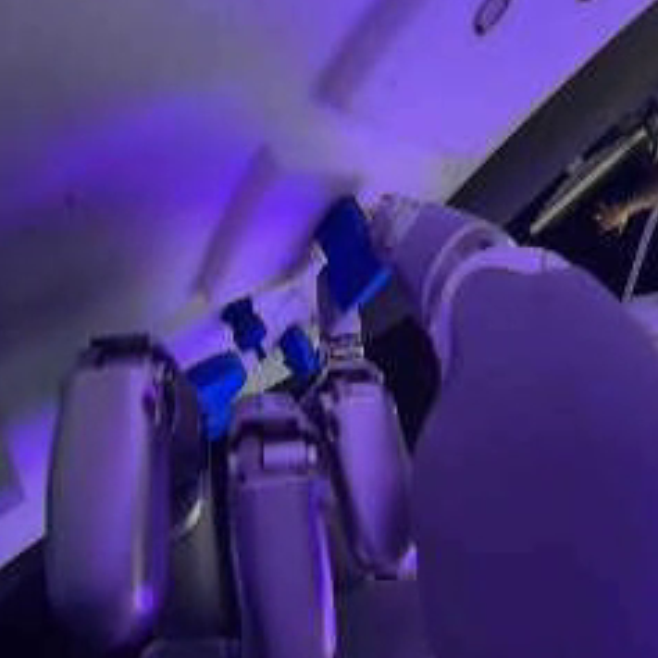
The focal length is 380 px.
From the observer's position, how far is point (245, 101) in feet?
0.26

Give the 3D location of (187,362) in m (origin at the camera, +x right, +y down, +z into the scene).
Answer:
(-0.066, 0.011, 0.170)

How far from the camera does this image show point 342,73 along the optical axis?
0.09 m

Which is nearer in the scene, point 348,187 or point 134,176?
point 134,176

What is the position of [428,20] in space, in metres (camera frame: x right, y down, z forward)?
(0.021, -0.061, 0.078)

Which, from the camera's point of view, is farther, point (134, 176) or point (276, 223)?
point (276, 223)

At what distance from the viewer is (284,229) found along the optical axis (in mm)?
126

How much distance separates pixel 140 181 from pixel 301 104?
4.0 centimetres

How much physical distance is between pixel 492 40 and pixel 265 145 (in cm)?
7.3

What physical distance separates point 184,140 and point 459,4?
0.07 metres

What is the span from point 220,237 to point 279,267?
1.39 inches

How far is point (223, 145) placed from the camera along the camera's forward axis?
0.09 metres

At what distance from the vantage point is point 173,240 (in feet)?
0.33

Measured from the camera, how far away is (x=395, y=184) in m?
0.15

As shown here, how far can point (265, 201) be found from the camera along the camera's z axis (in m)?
0.11

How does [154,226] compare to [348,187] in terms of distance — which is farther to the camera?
[348,187]

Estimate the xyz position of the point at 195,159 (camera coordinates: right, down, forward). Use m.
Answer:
(-0.032, -0.031, 0.083)

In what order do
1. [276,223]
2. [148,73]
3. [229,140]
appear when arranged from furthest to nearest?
[276,223]
[229,140]
[148,73]

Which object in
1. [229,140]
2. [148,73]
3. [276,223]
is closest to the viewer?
[148,73]

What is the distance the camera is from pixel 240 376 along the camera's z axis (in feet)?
0.63

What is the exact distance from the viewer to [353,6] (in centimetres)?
7.1

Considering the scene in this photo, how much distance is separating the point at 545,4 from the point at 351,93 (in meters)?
0.07
